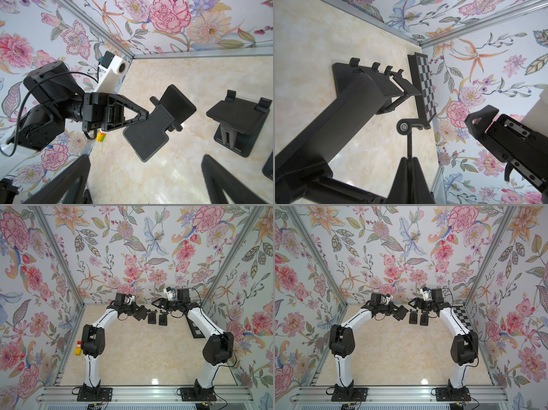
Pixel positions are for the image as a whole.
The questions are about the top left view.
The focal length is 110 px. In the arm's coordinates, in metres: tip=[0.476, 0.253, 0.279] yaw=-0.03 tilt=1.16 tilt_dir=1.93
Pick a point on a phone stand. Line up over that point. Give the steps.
Phone stand: at (163, 121)
Spot straight below the gripper: (221, 170)
Error right in the image ≈ -0.028 m
Error up in the image ≈ 0.060 m
Image right, in the arm's axes = (cos(yaw), sin(yaw)) = (cos(-0.03), sin(-0.03)) = (1.000, -0.030)
Image up, in the arm's axes = (-sin(yaw), cos(yaw)) = (0.030, 1.000)
Move = error right × image right + error up × image up = -0.028 × (1.000, -0.030) + 0.060 × (0.030, 1.000) = (-0.026, 0.061) m
New position = tip + move = (0.476, 0.253) + (-0.026, 0.061) = (0.450, 0.314) m
Length of the move = √((-0.026)² + 0.061²) = 0.066 m
Lined up already (within 0.02 m)? 0.066 ≥ 0.02, so no
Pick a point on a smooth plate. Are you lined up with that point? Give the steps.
Smooth plate: at (177, 104)
Spot straight below the gripper: (221, 170)
Error right in the image ≈ -0.016 m
Error up in the image ≈ 0.104 m
Image right, in the arm's axes = (cos(yaw), sin(yaw)) = (cos(-0.03), sin(-0.03)) = (1.000, -0.030)
Image up, in the arm's axes = (-sin(yaw), cos(yaw)) = (0.030, 1.000)
Move = error right × image right + error up × image up = -0.016 × (1.000, -0.030) + 0.104 × (0.030, 1.000) = (-0.013, 0.104) m
New position = tip + move = (0.476, 0.253) + (-0.013, 0.104) = (0.463, 0.357) m
Length of the move = √((-0.013)² + 0.104²) = 0.105 m
Lined up (within 0.02 m)? 0.105 ≥ 0.02, so no
